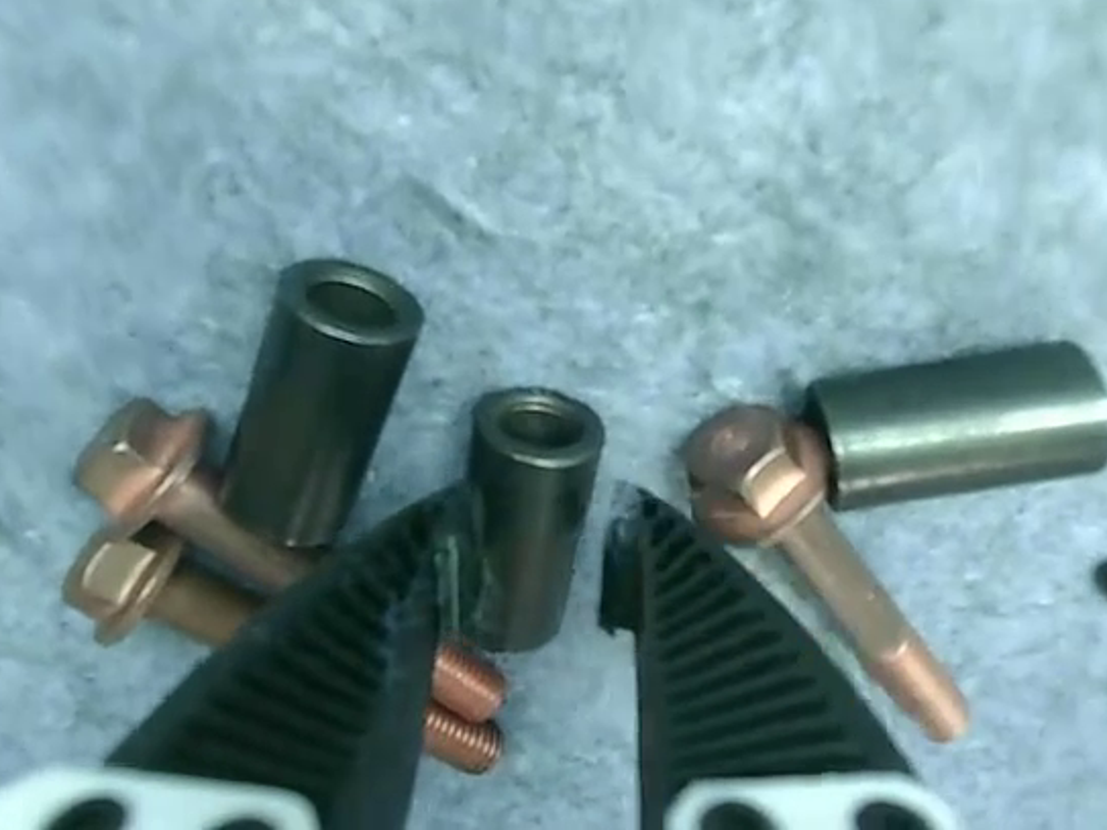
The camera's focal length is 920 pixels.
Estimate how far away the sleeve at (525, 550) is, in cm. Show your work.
Actual span ≈ 3.5 cm
Endpoints: (516, 651), (541, 387)
Span in the image = √((541 − 516)² + (651 − 387)²) = 265 px
Depth = focal length × actual span / span in the image = 920 × 3.5 / 265 = 12.2 cm
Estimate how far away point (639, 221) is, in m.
0.115
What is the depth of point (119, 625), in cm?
12.8
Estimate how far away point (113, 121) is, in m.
0.109
